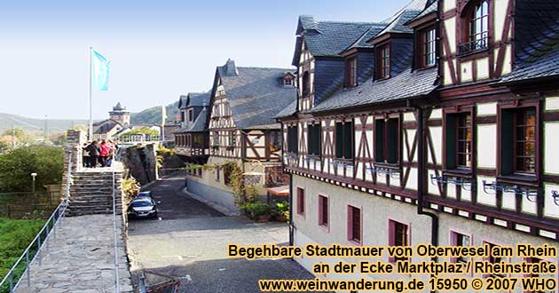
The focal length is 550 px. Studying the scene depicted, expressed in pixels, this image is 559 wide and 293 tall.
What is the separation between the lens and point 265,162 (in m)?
36.0

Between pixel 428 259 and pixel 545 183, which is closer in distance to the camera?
pixel 545 183

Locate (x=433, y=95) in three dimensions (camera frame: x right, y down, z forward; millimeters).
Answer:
(3276, -1086, 11727)

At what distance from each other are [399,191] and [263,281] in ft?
26.6

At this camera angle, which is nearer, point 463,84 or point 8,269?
point 463,84

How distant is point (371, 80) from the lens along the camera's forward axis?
17.2m

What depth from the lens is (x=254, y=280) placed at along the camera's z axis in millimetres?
20828

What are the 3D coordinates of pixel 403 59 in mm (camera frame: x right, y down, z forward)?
(3518, -2484, 15664)

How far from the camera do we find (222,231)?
3045 cm

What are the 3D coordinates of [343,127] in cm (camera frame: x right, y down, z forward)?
(202, -60, 1733)

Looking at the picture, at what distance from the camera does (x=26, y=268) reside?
1305cm

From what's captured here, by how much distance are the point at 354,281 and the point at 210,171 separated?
28.3 meters

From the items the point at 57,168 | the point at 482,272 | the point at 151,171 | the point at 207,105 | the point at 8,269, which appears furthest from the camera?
the point at 151,171

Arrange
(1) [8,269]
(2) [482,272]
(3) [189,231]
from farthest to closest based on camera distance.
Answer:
(3) [189,231] > (1) [8,269] > (2) [482,272]

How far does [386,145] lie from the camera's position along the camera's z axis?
47.8 feet

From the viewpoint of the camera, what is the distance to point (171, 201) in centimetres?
4462

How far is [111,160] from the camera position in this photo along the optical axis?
84.4 feet

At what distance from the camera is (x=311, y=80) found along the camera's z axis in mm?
20734

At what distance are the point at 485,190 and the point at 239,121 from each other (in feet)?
91.8

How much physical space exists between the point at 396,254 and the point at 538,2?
7.26m

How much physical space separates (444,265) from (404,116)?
3690 millimetres

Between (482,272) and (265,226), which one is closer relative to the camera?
(482,272)

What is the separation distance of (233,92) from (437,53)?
2836cm
